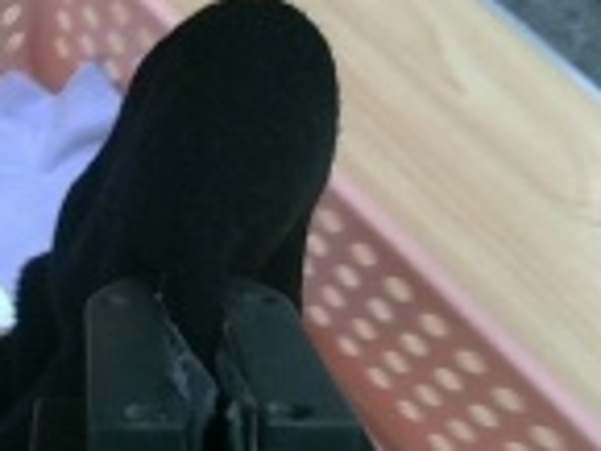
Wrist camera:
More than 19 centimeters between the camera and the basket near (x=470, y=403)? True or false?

true

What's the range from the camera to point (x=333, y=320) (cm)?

32 centimeters

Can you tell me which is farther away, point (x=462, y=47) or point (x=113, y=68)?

point (x=462, y=47)

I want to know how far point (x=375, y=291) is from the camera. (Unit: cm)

30 centimeters

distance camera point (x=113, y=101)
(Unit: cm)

34 centimeters

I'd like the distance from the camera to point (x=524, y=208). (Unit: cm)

40 centimeters

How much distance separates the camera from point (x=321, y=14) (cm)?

43 centimeters

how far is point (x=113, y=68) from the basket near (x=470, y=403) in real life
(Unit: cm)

17 centimeters

